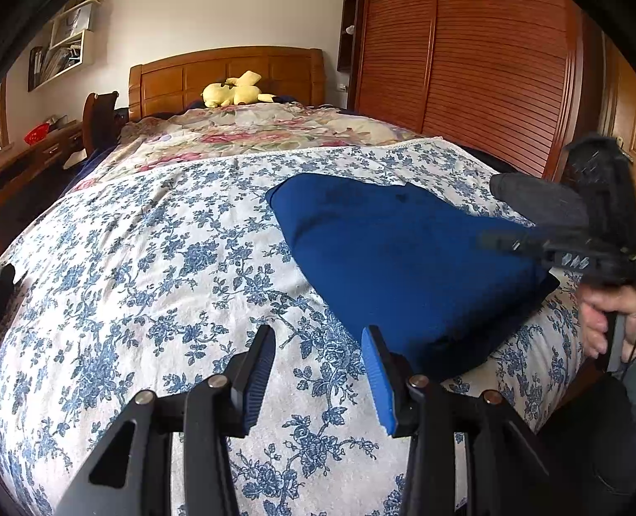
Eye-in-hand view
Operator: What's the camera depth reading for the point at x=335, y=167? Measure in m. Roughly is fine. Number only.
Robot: 0.59
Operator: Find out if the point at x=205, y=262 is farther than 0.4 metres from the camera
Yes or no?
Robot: no
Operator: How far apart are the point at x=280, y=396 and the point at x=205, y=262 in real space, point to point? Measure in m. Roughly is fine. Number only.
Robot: 0.19
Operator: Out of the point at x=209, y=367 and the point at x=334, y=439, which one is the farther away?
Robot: point at x=209, y=367
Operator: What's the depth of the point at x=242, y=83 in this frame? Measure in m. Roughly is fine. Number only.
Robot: 1.35
